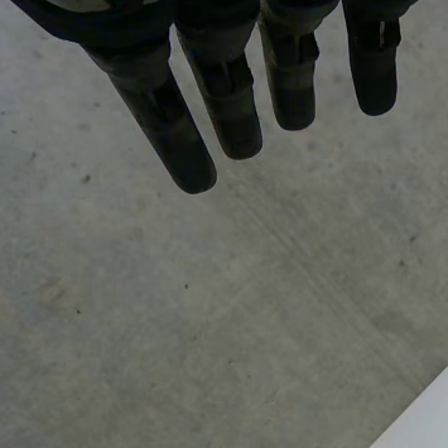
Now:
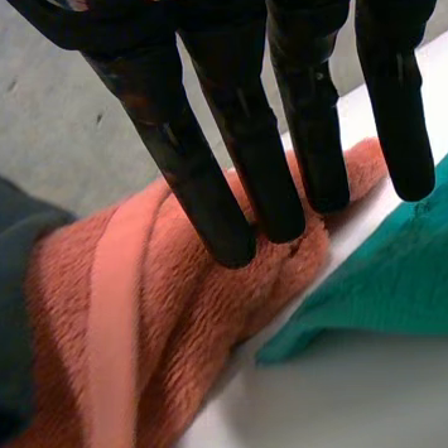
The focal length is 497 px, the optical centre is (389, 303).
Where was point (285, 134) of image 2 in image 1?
[393, 424]
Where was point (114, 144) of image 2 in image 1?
out of view
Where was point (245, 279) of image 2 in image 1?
out of view
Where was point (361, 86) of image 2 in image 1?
[447, 368]
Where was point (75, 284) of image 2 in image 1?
out of view
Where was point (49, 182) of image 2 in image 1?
out of view
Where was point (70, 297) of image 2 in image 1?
out of view
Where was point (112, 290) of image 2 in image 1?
out of view
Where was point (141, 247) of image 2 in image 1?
out of view
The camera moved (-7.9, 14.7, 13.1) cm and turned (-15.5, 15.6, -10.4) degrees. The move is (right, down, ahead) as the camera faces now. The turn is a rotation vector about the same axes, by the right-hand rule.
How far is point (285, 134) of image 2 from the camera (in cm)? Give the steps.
Match in image 1: (393, 424)
Lens distortion: small
Corrected for the turn = (393, 424) rotated by (15.5, -15.6, 10.4) degrees = (246, 275)
Shift in y = 275 − 134 = 141 px
Pixels from centre = 275 − 303 = -28 px
Depth = (focal length × move down − pixels from centre × move ahead) ÷ shift = (497 × 14.7 − (-28) × 13.1) ÷ 141 = (7305.9 − (-366.8)) ÷ 141 = 7672.7 ÷ 141 = 54.4 cm
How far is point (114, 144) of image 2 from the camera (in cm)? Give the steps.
Match in image 1: out of view, so can't triangulate
Estimated depth ≈ 46.9 cm
